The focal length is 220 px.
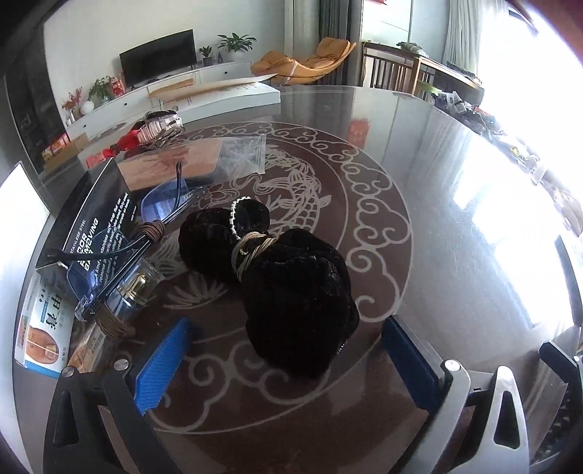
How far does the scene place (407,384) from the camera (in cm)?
7.6

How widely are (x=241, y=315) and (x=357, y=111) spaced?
0.379 meters

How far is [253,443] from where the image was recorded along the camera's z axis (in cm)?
8.0

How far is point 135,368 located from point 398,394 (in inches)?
4.88

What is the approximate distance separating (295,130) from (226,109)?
14.6 cm

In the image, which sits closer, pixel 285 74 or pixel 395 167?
pixel 395 167

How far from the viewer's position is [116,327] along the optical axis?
0.091 meters

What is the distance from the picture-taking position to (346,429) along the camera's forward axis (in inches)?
3.30

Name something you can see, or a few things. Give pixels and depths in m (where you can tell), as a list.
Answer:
- black box [91,219]
- small glass bottle [135,288]
- white box [22,219]
- white-blue carton [40,328]
- dark table [456,237]: 0.155 m
- metal watch [160,126]: 0.224 m

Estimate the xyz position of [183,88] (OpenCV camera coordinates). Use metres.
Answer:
(-0.187, -0.303, 0.298)

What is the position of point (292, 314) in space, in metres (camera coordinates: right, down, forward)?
(0.003, 0.023, 0.085)

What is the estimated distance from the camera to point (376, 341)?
11.1 cm

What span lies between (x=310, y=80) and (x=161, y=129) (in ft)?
6.446

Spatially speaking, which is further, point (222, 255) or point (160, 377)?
point (222, 255)

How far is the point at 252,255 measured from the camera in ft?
0.341

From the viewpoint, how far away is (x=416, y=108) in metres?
0.394

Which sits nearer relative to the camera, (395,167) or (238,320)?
(238,320)

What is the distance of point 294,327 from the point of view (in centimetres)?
8.6
